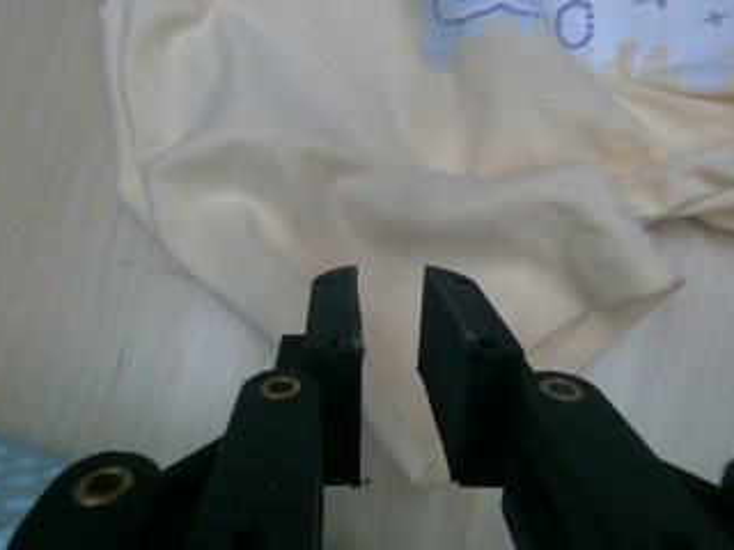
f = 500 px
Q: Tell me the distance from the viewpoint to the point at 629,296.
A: 17.0 cm
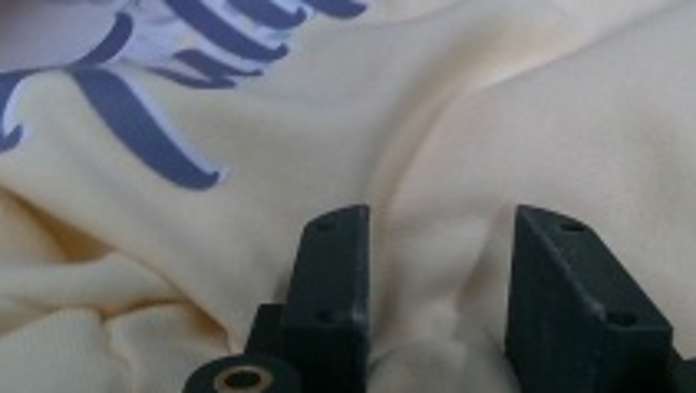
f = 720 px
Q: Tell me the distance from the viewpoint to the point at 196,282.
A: 9.2 cm
